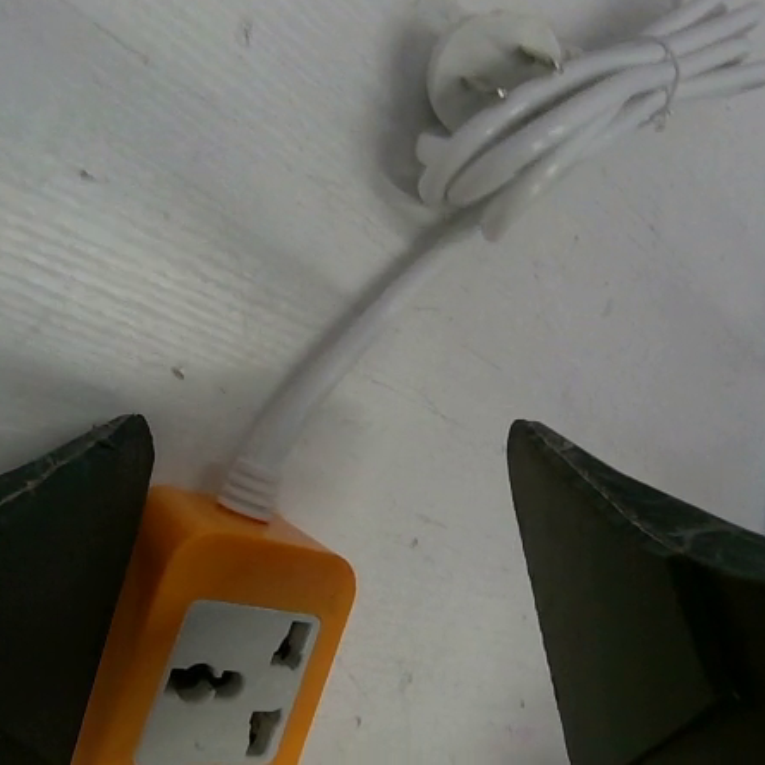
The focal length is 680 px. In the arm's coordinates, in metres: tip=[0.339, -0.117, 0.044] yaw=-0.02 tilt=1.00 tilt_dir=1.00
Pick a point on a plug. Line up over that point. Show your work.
Plug: pixel (234, 602)
Going straight down, the gripper lands at: (259, 417)
Gap right in the picture ≈ -0.025 m
Gap up in the picture ≈ -0.031 m
Picture right, in the arm's axes = (cos(yaw), sin(yaw)) = (cos(-0.02), sin(-0.02)) = (1.000, -0.020)
Picture up, in the arm's axes = (-sin(yaw), cos(yaw)) = (0.020, 1.000)
Move = gap right × picture right + gap up × picture up = -0.025 × (1.000, -0.020) + (-0.031) × (0.020, 1.000) = (-0.026, -0.030) m
New position = tip + move = (0.339, -0.117) + (-0.026, -0.030) = (0.313, -0.147) m
Length of the move = √((-0.026)² + (-0.030)²) = 0.040 m
Already lined up (within 0.02 m)? 0.040 ≥ 0.02, so no
